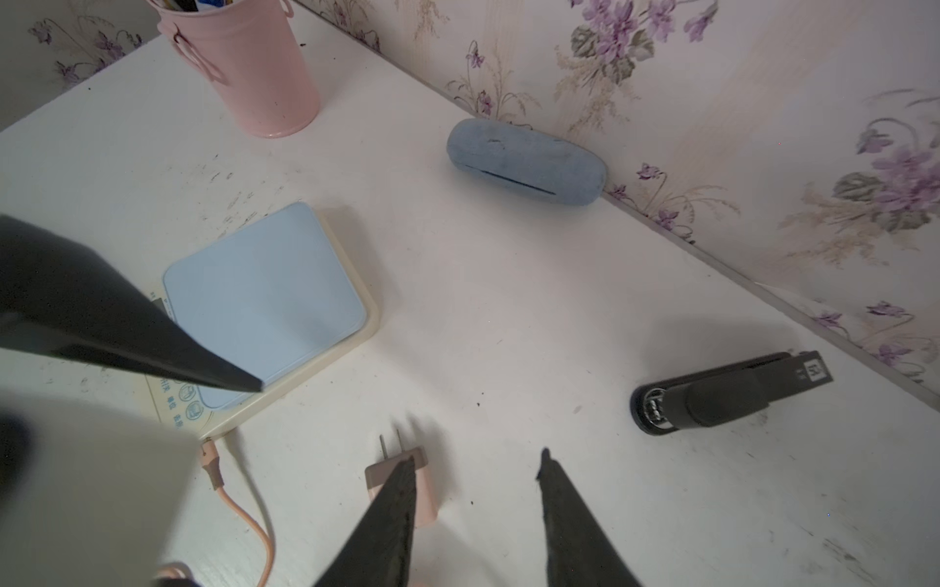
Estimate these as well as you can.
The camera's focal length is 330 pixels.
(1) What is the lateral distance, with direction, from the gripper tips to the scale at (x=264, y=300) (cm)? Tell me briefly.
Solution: Close to 16.5 centimeters left.
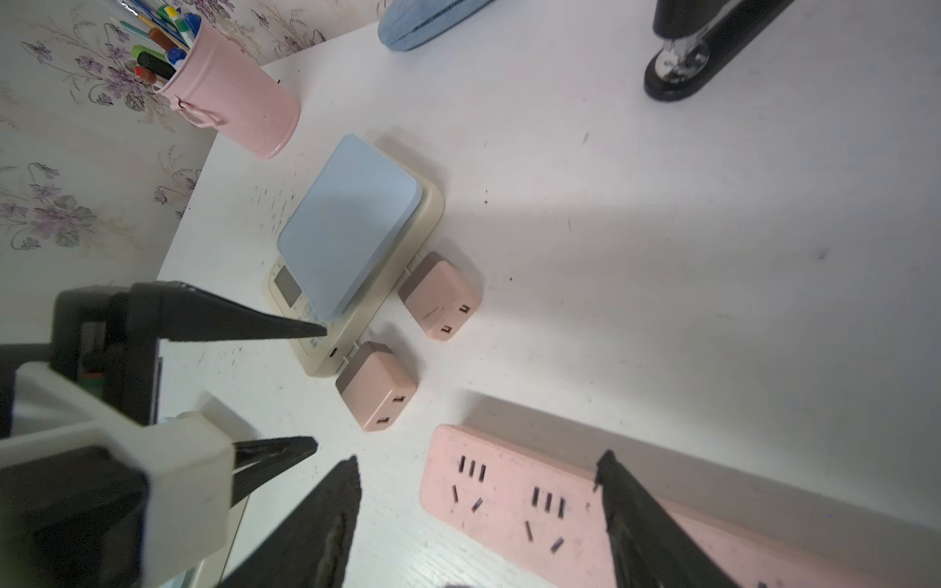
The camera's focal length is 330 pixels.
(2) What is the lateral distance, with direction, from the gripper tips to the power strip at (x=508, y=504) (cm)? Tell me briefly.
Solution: Close to 1.6 centimeters right.
